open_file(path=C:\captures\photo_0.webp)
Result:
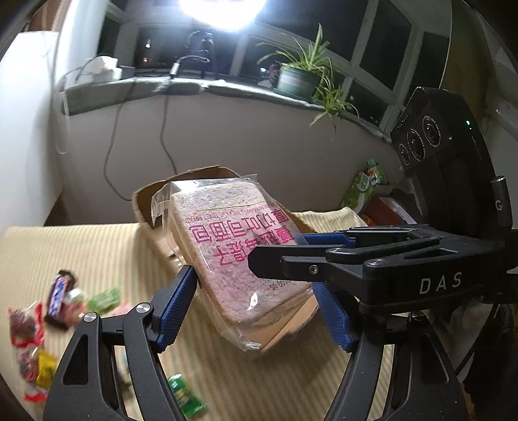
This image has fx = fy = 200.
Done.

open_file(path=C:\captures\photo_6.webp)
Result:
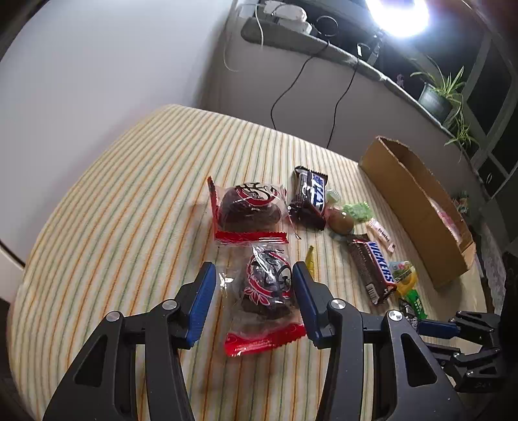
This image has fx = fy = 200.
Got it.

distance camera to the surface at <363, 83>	42.3 centimeters.
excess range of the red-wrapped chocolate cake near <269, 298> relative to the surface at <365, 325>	3.6 centimeters.
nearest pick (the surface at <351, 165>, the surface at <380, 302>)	The surface at <380, 302>.
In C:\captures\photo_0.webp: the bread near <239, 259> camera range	11.3 centimeters.
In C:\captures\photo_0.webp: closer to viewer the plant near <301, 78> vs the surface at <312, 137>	The plant near <301, 78>.
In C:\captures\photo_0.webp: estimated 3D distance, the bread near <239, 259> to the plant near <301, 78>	63.7 centimeters.
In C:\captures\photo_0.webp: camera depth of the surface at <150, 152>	48.3 centimeters.
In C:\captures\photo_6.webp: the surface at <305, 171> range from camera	21.3 centimeters.
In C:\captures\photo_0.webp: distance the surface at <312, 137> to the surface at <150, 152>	52.4 centimeters.
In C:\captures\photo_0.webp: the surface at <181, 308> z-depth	8.6 centimeters.
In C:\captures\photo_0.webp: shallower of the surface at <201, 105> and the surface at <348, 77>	The surface at <201, 105>.
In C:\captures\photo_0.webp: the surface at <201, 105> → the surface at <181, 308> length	51.3 centimeters.
